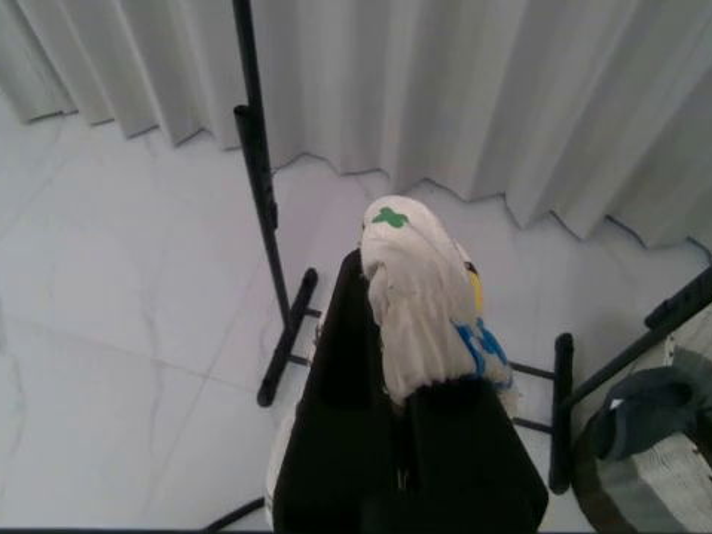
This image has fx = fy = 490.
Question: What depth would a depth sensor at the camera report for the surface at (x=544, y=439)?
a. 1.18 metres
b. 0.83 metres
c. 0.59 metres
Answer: a

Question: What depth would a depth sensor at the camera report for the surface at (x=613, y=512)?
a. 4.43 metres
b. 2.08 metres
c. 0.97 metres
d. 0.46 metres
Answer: c

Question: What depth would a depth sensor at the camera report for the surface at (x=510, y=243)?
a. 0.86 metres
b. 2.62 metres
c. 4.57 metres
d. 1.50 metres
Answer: d

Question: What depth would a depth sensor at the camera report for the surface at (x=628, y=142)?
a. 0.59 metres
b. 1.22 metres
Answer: b

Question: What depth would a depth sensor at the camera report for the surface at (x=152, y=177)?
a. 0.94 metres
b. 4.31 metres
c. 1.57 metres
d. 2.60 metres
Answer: c

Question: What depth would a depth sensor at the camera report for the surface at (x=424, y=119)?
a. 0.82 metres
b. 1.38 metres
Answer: b

